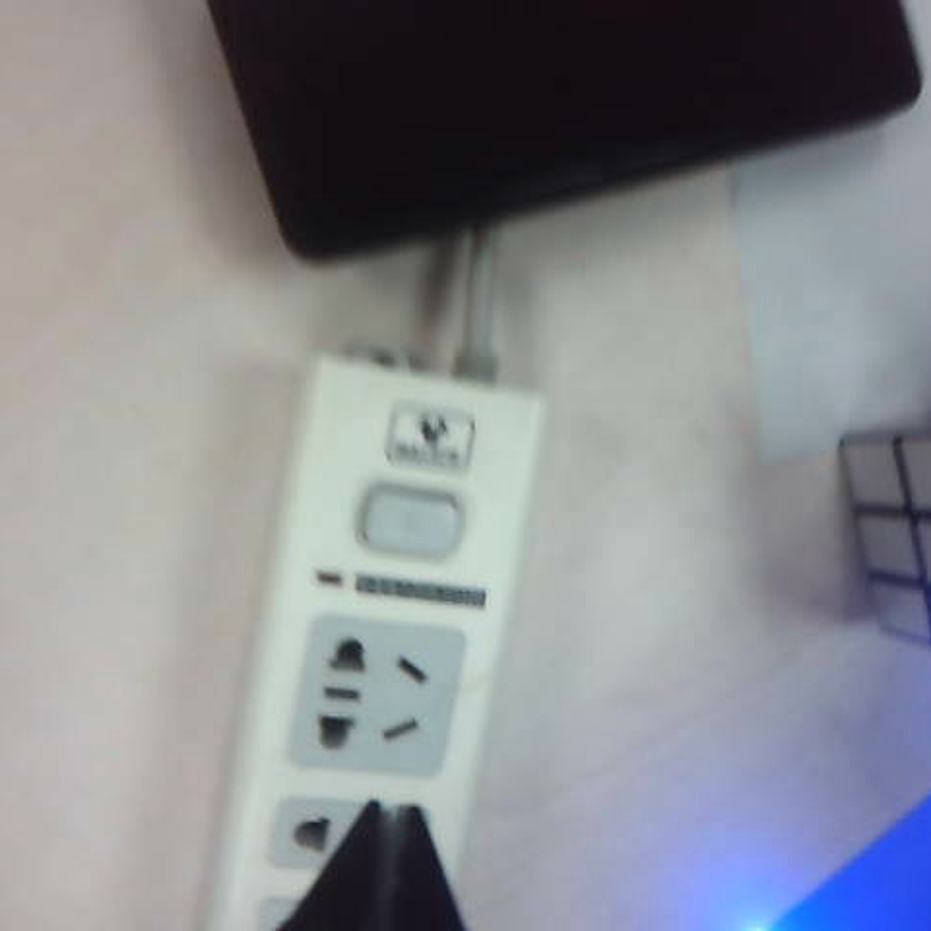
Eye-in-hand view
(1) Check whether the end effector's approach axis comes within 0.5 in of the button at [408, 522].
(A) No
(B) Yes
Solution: A
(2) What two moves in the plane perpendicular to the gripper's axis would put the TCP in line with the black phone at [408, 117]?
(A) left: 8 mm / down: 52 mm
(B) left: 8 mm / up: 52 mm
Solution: B
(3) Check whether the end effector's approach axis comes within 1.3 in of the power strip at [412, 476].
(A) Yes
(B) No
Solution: A
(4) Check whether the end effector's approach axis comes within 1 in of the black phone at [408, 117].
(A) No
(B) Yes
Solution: A
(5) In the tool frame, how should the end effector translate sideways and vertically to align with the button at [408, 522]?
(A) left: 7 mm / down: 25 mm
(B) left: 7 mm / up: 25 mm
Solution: A
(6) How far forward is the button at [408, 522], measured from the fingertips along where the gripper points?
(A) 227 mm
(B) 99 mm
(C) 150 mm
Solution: B
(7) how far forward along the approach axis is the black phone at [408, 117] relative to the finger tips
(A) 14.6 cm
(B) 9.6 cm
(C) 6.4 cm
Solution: A
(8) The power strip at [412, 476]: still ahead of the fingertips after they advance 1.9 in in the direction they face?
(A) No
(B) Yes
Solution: B
